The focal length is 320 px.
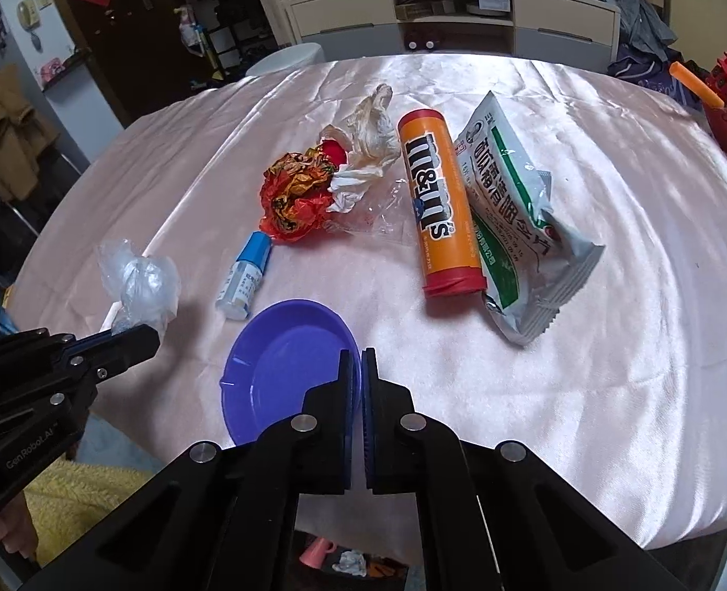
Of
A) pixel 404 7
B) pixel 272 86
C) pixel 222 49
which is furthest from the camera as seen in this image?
pixel 222 49

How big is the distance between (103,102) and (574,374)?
80.29 inches

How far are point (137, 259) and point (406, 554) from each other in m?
0.185

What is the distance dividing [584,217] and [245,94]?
449 millimetres

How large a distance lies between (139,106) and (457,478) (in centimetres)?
219.4

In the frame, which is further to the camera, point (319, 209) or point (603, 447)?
point (319, 209)

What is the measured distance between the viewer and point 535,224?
4.12 inches

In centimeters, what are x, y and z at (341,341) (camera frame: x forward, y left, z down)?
(13.9, 1.0, 2.0)

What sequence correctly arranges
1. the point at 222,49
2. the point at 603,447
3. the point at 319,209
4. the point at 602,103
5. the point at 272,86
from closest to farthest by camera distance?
the point at 603,447
the point at 319,209
the point at 602,103
the point at 272,86
the point at 222,49

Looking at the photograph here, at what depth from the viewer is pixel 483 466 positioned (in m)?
0.068

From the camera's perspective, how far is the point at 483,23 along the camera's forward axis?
92.7cm

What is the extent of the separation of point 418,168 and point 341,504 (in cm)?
15.6

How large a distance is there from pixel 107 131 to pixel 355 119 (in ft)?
6.051

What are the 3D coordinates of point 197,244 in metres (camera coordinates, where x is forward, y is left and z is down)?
(0.220, 0.126, -0.038)

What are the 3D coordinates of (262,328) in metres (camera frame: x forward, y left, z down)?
(0.150, 0.048, 0.016)

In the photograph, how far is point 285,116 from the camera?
30.6cm

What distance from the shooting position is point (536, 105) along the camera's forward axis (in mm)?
247

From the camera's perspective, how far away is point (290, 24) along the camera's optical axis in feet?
3.475

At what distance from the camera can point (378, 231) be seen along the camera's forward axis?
179mm

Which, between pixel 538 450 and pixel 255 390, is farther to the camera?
pixel 255 390

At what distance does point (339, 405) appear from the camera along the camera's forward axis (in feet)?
0.293

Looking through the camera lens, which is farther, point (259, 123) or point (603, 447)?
point (259, 123)

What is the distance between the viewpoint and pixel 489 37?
1.023 m
